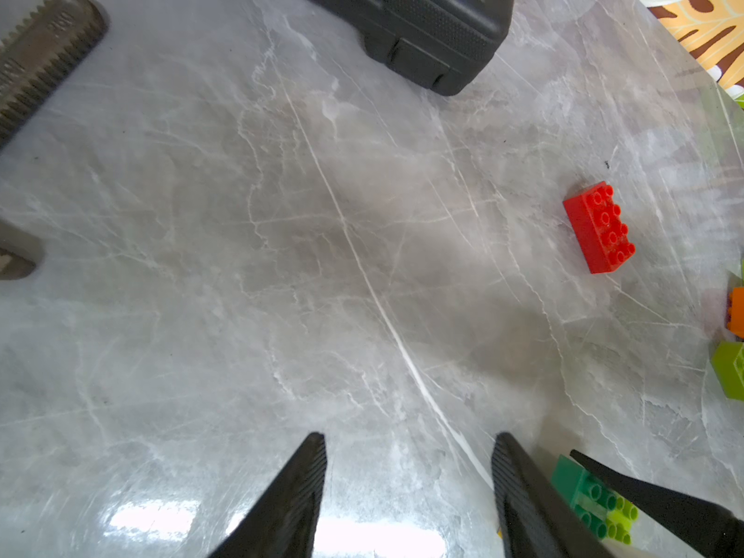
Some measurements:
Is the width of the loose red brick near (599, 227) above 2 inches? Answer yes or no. No.
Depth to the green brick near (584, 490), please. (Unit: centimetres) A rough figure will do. 19 centimetres.
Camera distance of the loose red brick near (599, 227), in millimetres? 251 millimetres.
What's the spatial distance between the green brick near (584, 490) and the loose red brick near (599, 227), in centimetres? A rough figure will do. 18 centimetres.
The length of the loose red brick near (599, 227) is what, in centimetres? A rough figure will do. 6 centimetres.
